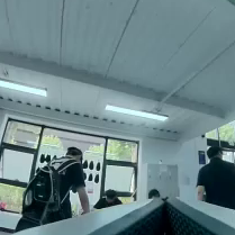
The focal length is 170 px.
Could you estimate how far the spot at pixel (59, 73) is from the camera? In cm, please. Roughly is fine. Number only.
264
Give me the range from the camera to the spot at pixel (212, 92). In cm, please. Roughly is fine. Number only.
275
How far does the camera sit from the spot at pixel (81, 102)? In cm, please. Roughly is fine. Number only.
384
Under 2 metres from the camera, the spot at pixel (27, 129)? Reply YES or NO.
NO
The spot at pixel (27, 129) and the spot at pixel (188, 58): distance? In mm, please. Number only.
4152
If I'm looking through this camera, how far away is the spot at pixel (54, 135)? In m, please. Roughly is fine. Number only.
4.51
